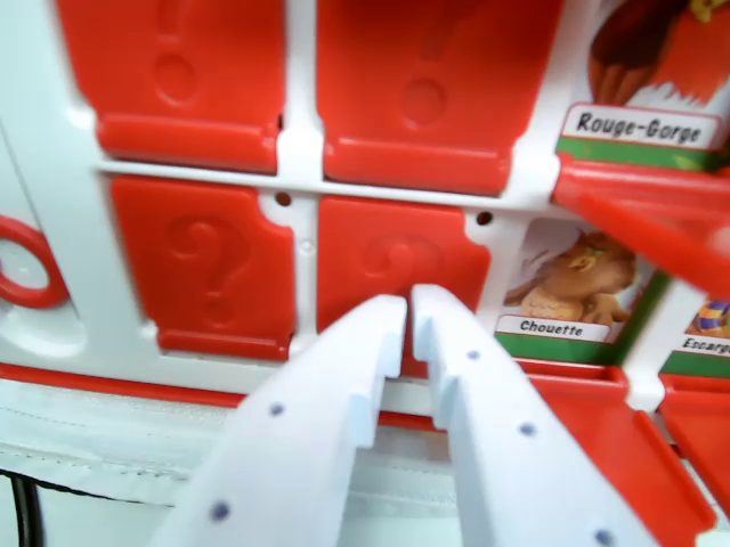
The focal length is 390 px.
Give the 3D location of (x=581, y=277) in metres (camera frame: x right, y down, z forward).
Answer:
(0.039, 0.003, 0.072)

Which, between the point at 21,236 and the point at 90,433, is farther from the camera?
the point at 90,433

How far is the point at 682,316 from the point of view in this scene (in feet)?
0.230

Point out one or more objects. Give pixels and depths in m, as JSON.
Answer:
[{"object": "Chouette card", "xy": [567, 291], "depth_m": 0.074}]

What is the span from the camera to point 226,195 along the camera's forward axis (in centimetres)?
6.1

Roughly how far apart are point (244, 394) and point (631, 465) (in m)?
0.073

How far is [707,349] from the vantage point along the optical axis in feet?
0.252

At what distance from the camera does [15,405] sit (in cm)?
9.5

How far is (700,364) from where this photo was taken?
79mm

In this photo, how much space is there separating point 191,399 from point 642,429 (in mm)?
88

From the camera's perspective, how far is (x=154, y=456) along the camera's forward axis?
94mm

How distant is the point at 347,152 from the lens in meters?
0.055

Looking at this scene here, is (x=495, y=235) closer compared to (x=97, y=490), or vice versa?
(x=495, y=235)

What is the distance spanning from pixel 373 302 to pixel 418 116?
1.18 inches

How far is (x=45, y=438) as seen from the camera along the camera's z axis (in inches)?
3.70

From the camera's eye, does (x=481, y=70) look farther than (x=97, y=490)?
No

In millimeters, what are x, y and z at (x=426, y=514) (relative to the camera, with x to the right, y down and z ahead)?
(15, 63, 97)

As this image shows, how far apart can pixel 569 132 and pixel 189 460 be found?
103 millimetres
